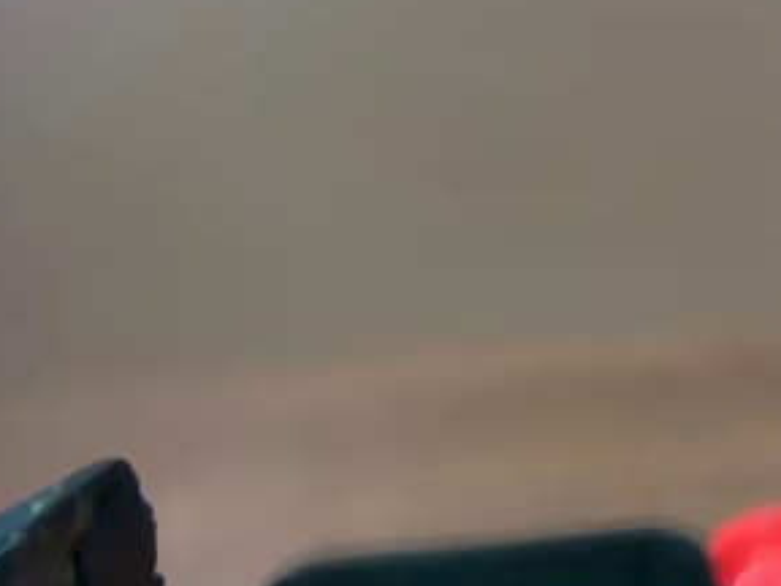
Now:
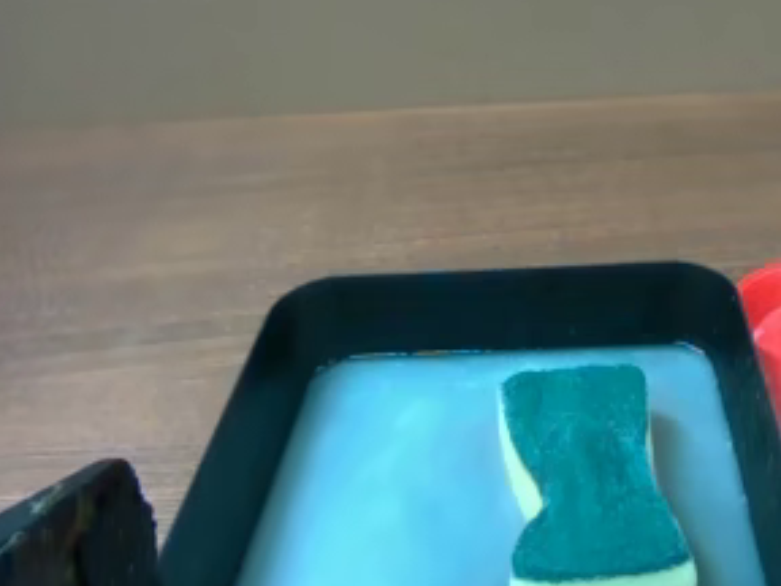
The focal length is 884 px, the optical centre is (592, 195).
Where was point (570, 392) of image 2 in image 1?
out of view
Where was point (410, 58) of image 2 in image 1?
[396, 314]
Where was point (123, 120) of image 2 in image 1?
[116, 382]
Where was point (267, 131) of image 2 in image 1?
[256, 390]
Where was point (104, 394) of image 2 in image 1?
out of view
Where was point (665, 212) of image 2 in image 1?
[642, 464]
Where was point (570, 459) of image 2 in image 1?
out of view
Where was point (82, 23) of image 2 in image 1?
[86, 292]
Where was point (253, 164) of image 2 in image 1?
[243, 425]
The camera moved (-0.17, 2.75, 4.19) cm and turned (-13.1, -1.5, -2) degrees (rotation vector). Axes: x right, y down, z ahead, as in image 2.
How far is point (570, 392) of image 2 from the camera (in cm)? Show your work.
Same point in image 1: out of view, so can't triangulate
Depth by eye ≈ 31.5 cm
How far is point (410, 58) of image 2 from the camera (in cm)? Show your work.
Same point in image 1: (396, 314)
Lens distortion: small
With the camera's turn undone = (396, 314) rotated by (13.1, 1.5, 2) degrees = (420, 104)
Shift in y = 104 − 58 = 46 px
Pixels from centre = 104 − 195 = -91 px
Depth = (focal length × move down − pixels from centre × move ahead) / shift = (884 × 2.75 − (-91) × 4.19) / 46 = (2431 − (-381.29)) / 46 = 2812.29 / 46 = 61.1 cm
